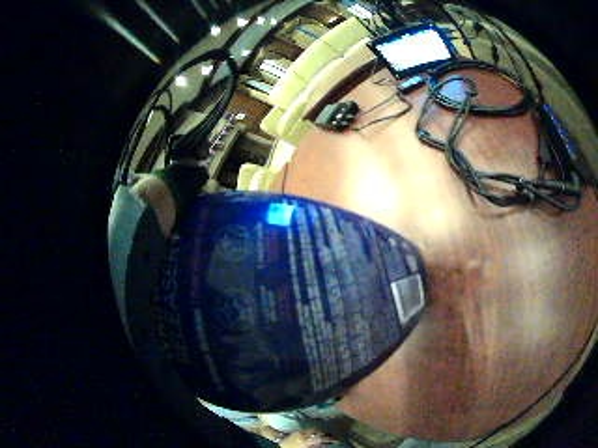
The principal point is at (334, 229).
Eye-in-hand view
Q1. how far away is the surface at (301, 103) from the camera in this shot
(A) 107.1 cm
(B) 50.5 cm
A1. A

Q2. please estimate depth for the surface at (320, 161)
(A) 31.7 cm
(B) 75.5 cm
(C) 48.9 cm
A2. A

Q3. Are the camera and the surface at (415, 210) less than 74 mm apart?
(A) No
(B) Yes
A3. A

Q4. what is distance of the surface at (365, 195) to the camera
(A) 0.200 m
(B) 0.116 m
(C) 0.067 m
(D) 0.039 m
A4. A

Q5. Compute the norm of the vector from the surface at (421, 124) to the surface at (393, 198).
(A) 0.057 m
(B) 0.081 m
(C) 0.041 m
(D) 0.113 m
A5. D

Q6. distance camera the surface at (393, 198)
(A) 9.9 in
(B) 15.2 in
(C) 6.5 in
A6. C

